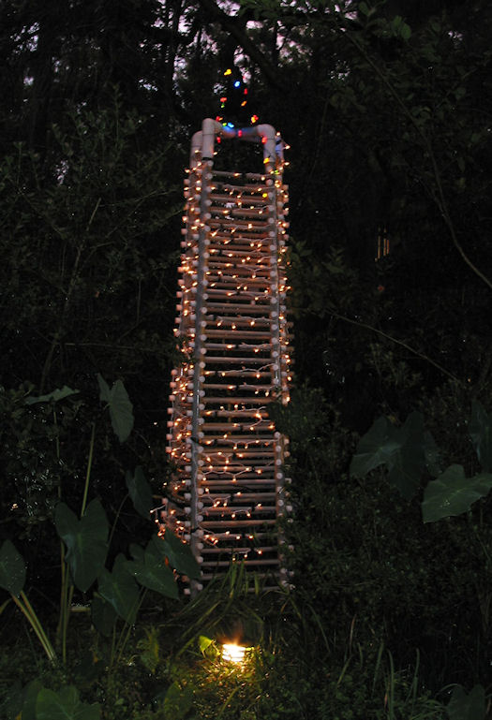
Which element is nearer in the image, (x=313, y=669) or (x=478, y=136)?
(x=313, y=669)

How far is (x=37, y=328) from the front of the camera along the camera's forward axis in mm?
4941

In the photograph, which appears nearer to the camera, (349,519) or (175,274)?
(349,519)

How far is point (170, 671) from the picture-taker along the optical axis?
372cm

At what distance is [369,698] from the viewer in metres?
3.78

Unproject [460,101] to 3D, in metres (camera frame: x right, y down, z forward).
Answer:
(1.63, -1.97, 6.57)

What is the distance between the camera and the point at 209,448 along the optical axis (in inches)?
233

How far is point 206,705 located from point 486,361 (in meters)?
3.53

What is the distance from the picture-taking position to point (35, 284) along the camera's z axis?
5055mm

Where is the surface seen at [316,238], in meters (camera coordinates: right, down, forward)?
(0.86, -1.49, 10.52)

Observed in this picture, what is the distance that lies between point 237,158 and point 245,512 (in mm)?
5942

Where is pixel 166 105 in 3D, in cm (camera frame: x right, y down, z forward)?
(-102, -328, 1109)

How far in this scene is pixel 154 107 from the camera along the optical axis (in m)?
10.4

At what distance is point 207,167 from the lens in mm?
5898

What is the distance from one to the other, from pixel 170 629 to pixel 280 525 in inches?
46.9

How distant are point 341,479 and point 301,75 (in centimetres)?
809

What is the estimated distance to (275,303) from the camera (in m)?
5.90

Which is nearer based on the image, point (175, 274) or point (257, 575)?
point (257, 575)

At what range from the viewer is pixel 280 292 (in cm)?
600

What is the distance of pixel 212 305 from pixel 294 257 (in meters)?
0.83

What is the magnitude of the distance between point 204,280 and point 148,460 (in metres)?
1.30

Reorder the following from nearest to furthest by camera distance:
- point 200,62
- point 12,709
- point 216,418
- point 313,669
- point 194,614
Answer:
point 12,709 → point 313,669 → point 194,614 → point 216,418 → point 200,62

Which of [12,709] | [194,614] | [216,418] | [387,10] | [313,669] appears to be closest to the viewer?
[12,709]
